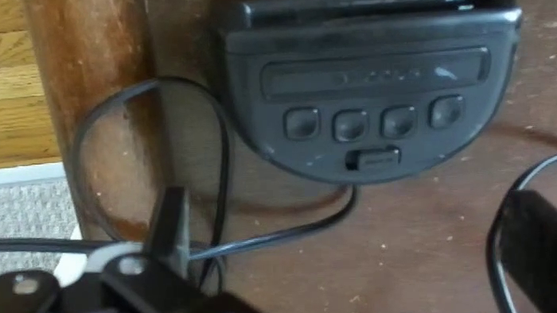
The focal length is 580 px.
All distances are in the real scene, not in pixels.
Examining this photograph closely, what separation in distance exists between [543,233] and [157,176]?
135 mm

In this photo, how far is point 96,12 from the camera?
0.188 metres

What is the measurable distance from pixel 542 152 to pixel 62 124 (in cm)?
18.9

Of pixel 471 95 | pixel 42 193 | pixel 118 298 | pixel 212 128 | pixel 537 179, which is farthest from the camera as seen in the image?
pixel 42 193

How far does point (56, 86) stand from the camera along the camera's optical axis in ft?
0.624

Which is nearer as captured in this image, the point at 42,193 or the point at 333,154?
the point at 333,154

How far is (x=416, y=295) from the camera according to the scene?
0.912 ft

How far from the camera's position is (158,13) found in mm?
211

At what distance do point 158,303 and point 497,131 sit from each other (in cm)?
18.2

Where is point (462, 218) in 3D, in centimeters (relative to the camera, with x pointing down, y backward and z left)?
(2.6, -26.0, -7.9)

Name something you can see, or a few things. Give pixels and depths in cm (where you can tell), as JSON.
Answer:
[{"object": "black clock", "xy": [368, 91], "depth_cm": 18.5}, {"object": "loose black cord", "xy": [268, 242]}]

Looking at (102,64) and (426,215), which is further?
(426,215)

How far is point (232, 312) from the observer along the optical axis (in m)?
0.093

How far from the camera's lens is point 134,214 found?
0.217 meters

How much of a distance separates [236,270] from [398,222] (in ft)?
0.246

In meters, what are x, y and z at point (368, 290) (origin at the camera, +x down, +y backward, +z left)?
(0.062, -0.275, -0.041)

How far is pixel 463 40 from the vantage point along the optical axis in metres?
0.181

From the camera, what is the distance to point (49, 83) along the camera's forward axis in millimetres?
190
